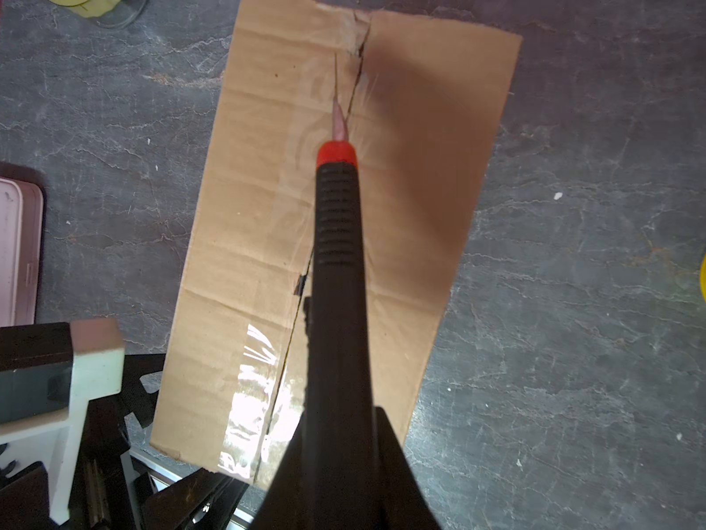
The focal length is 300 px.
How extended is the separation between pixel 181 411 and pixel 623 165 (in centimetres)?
38.6

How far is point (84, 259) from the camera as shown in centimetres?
34.6

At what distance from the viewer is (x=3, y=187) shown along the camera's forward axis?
317 mm

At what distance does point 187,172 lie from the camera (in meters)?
0.32

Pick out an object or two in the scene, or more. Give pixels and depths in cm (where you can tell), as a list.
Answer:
- express box (249,206): 14.5 cm
- cutter (335,256)
- thin blade (339,119)

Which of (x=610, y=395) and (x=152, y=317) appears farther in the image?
(x=152, y=317)

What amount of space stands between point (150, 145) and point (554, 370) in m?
0.48

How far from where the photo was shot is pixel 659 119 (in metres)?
0.27

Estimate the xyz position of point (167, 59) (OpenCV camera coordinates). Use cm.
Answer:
(-20.5, -21.2, 31.2)

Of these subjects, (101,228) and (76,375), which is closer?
(76,375)

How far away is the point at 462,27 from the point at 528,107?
0.626 feet

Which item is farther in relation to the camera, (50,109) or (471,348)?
(50,109)

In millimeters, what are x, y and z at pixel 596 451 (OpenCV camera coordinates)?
(231, 166, 301)

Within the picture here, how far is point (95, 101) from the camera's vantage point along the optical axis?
326mm

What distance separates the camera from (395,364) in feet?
0.48

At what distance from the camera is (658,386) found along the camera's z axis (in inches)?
11.37

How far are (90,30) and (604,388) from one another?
64.4 centimetres

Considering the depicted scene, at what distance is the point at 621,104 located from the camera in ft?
0.89
